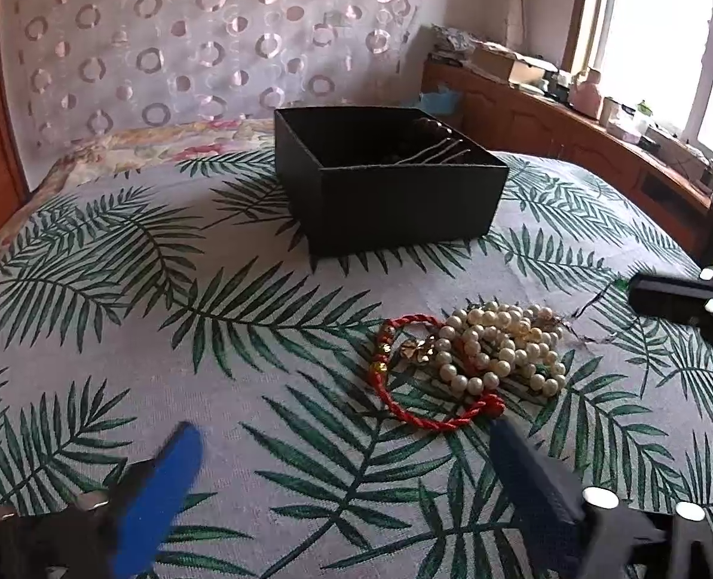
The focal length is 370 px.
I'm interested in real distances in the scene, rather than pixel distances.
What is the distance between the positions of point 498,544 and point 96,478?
0.157 metres

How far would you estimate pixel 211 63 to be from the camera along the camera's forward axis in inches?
62.11

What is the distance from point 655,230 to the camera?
0.335 metres

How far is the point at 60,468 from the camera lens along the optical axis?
0.101 m

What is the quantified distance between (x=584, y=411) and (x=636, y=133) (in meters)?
1.596

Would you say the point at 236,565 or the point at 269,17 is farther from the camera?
the point at 269,17

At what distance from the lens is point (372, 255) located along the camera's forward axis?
0.222 meters

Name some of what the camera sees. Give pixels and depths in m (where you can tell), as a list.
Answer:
- black box (383, 177): 0.188 m
- pearl necklace (502, 348)
- red cord bracelet (425, 374)
- leaf-print cloth (228, 345): 0.161 m

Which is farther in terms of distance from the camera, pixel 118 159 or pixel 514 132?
pixel 514 132

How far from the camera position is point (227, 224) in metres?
0.232

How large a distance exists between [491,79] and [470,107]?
220 mm

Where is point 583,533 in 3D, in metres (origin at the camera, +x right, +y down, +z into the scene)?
(0.049, 0.050, 0.053)

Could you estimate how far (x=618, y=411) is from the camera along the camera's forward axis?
0.152 m

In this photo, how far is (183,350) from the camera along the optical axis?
0.156 metres

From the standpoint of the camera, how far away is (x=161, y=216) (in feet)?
0.779

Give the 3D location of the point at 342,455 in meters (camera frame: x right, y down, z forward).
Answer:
(-0.005, 0.062, 0.129)

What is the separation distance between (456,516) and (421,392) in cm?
5.6

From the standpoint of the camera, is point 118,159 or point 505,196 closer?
point 505,196
